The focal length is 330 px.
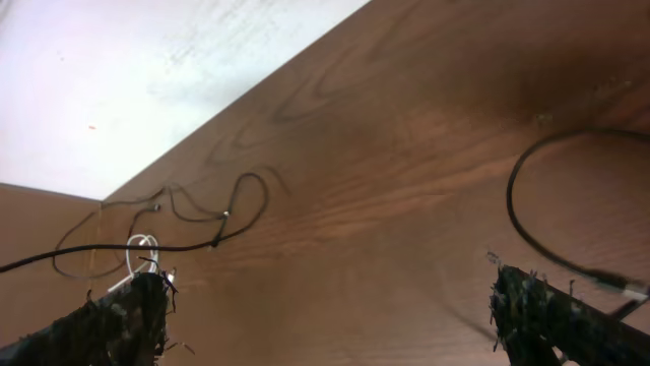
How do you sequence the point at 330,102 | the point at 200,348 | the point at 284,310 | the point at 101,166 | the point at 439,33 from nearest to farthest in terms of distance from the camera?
the point at 439,33 < the point at 284,310 < the point at 330,102 < the point at 200,348 < the point at 101,166

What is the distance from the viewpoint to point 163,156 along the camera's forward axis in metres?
0.824

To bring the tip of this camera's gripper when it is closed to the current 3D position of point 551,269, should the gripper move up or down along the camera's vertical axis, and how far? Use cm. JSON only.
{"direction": "down", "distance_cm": 4.8}

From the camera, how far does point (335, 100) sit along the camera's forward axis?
1.711ft

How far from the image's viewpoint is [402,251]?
396 millimetres

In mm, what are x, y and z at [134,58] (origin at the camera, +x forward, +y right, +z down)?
(556, -318, -209)

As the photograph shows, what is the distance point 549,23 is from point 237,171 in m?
0.515

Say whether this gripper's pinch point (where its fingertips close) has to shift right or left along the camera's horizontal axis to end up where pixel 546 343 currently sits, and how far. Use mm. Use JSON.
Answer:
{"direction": "right", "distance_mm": 47}

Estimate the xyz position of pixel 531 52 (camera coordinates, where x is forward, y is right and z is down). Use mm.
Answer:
(364, 234, -143)

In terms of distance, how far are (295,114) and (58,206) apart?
2.538 feet

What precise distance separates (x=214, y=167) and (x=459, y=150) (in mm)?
477

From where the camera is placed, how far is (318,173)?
1.657ft

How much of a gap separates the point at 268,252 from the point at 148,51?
39.0 cm

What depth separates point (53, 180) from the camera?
85.0cm

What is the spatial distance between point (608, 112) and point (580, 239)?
0.124 metres

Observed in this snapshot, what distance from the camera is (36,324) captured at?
2.535 feet

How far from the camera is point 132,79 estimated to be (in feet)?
1.956

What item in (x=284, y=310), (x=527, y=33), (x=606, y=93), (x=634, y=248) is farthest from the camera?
(x=284, y=310)

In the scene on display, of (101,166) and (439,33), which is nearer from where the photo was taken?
(439,33)

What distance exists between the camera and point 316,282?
1.505ft

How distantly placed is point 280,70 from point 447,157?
36.9 centimetres

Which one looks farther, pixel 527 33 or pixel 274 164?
pixel 274 164

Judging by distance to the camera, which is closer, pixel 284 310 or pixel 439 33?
pixel 439 33

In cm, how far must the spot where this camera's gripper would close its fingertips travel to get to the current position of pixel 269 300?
43.9

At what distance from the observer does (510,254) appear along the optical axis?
32.9cm

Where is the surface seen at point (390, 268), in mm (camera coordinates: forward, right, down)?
(400, 83, 106)

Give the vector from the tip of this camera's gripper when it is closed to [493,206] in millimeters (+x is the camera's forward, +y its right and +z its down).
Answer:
(255, 183, -7)
